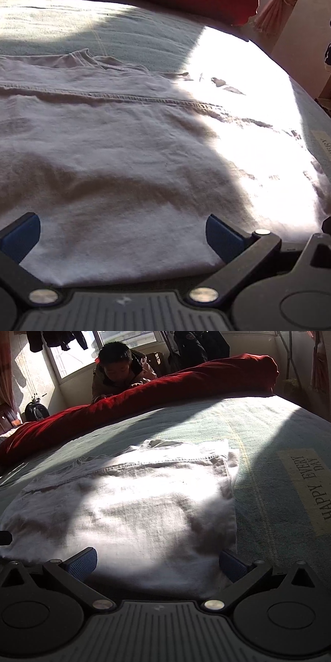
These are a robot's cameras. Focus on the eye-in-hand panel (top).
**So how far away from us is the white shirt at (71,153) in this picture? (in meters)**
0.213 meters.

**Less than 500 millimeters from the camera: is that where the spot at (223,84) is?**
Yep.

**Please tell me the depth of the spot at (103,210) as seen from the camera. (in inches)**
7.6 inches.

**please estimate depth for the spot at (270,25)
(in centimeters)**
177.0 centimeters.

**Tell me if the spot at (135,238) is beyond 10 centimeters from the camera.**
Yep.

